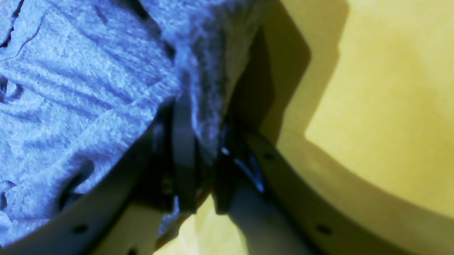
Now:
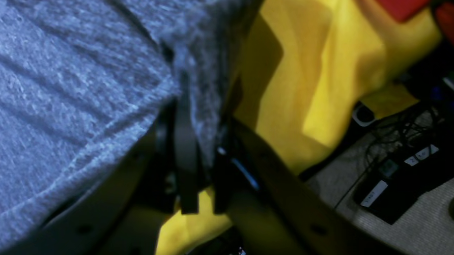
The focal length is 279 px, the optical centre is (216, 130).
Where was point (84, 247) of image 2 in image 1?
on the gripper
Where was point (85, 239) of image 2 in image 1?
on the gripper
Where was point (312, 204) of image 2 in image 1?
on the gripper
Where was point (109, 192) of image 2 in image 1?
on the gripper
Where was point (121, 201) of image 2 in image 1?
on the gripper
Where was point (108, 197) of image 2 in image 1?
on the gripper
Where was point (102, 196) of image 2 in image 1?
on the gripper
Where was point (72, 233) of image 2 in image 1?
on the gripper
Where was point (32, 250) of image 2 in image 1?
on the gripper
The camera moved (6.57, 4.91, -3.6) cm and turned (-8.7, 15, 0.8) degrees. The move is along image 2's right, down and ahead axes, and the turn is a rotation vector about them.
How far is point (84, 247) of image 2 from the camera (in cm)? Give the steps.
In image 1: it moves with the camera, so can't triangulate
Depth by eye ≈ 5.2 cm
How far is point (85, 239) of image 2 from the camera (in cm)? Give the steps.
In image 1: it moves with the camera, so can't triangulate
Depth by eye ≈ 5.5 cm
